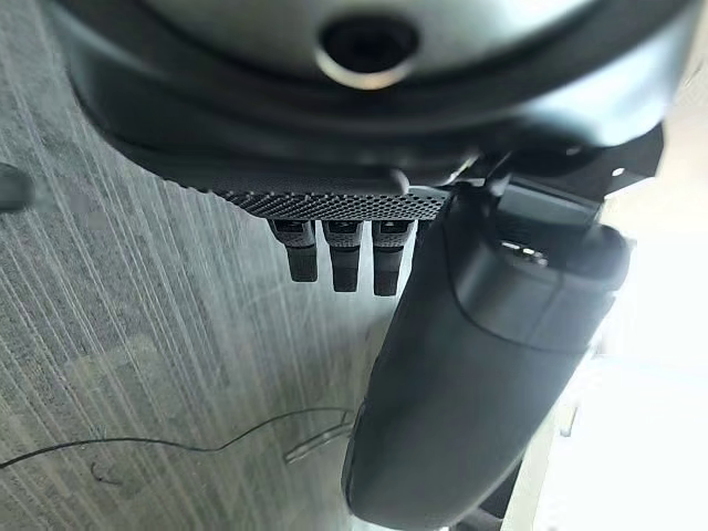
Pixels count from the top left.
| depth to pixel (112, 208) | 63.8 cm. |
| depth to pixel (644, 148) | 6.2 cm. |
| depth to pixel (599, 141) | 6.1 cm. |
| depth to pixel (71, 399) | 65.2 cm. |
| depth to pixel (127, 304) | 70.2 cm. |
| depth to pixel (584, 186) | 6.5 cm. |
